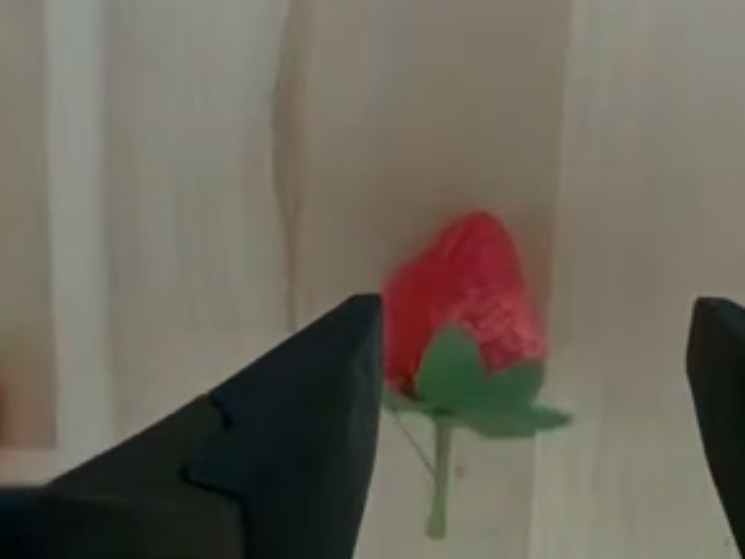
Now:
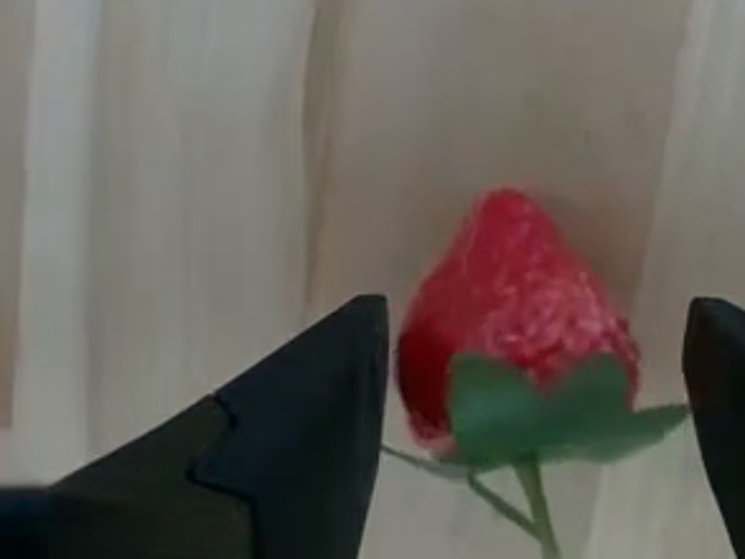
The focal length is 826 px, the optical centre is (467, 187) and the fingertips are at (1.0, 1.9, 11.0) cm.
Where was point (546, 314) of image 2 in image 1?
[504, 308]
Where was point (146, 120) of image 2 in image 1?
[147, 177]
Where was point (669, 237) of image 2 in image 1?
[570, 231]
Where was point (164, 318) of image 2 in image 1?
[174, 342]
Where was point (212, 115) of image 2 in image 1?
[200, 162]
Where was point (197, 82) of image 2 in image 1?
[186, 140]
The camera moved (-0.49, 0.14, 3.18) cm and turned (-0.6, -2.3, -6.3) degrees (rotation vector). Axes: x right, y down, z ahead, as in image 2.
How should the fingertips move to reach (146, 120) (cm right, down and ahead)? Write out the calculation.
In image 1: (147, 177)
Lens distortion: small
Corrected for the turn = (147, 177) rotated by (0.6, 2.3, 6.3) degrees = (188, 136)
Parallax in x = 188 − 146 = 42 px
Pixels from centre = 188 − 467 = -279 px
Depth = (focal length × move right − pixels from centre × move ahead) / parallax = (826 × (-0.49) − (-279) × 3.18) / 42 = (-404.74 − (-887.22)) / 42 = 482.48 / 42 = 11.5 cm
Right of the camera = (x − centre x) × depth / focal length = (146 − 467) × 11.5 / 826 = -4.5 cm
Down from the camera = (y − centre y) × depth / focal length = (120 − 187) × 11.5 / 826 = -0.9 cm
From the fingertips = (right, down, depth) − fingertips = (-4.5, -0.9, 11.5) − (1.0, 1.9, 11.0) = (-5.5, -2.8, 0.5) cm
If I closed now, would that point be between the fingertips? no
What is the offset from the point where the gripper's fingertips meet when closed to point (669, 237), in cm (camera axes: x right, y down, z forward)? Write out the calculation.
In image 1: (570, 231)
Lens distortion: small
Corrected for the turn = (570, 231) rotated by (0.6, 2.3, 6.3) degrees = (599, 235)
Parallax in x = 599 − 669 = -70 px
Pixels from centre = 599 − 467 = 132 px
Depth = (focal length × move right − pixels from centre × move ahead) / parallax = (826 × (-0.49) − 132 × 3.18) / (-70) = (-404.74 − 419.76) / (-70) = -824.5 / (-70) = 11.8 cm
Right of the camera = (x − centre x) × depth / focal length = (669 − 467) × 11.8 / 826 = 2.9 cm
Down from the camera = (y − centre y) × depth / focal length = (237 − 187) × 11.8 / 826 = 0.7 cm
From the fingertips = (right, down, depth) − fingertips = (2.9, 0.7, 11.8) − (1.0, 1.9, 11.0) = (1.9, -1.2, 0.8) cm
If I closed now, would that point be between the fingertips? maybe
